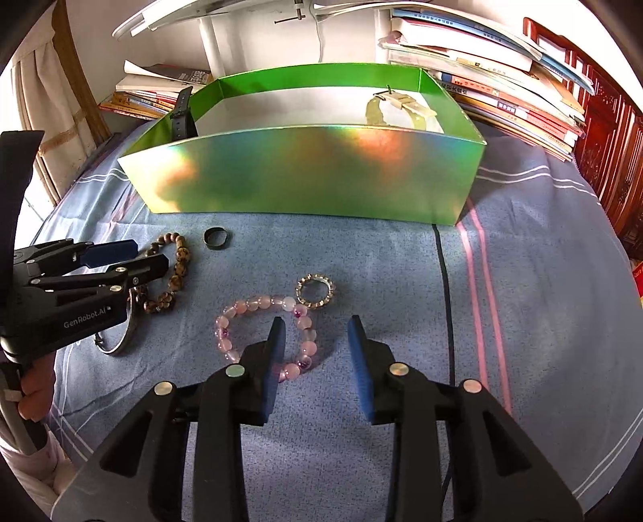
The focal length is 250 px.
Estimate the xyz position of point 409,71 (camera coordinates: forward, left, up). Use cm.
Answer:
(21.8, -11.0, 22.8)

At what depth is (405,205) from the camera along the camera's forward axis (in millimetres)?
155

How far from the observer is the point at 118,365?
0.12 m

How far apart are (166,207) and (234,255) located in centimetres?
9.6

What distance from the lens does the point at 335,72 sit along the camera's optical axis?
0.24 meters

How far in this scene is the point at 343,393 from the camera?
11.2 centimetres

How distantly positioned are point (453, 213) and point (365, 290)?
3.29 inches

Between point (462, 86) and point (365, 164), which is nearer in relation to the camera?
point (365, 164)

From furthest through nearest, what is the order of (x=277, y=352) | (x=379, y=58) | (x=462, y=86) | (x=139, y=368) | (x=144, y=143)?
(x=379, y=58) > (x=462, y=86) > (x=144, y=143) > (x=139, y=368) > (x=277, y=352)

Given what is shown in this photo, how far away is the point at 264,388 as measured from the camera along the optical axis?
72mm

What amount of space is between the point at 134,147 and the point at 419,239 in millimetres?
253

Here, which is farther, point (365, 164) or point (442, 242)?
point (442, 242)

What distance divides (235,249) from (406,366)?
138 mm

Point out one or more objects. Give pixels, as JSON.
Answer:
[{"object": "pink bead bracelet", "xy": [263, 335]}]

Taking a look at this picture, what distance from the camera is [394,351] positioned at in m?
0.12

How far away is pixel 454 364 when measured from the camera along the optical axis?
0.367 feet

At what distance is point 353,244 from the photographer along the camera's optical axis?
0.16 m

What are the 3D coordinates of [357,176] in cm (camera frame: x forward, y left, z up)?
(14.3, -2.4, 5.2)
